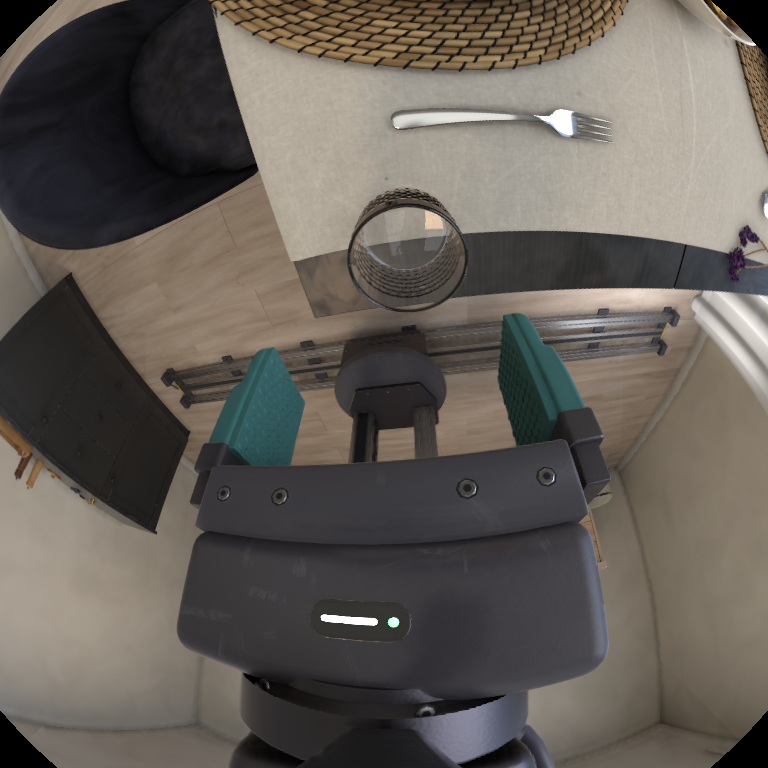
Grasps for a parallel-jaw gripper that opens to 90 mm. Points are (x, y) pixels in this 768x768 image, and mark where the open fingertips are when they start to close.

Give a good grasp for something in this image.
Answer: [[740, 221], [752, 246]]

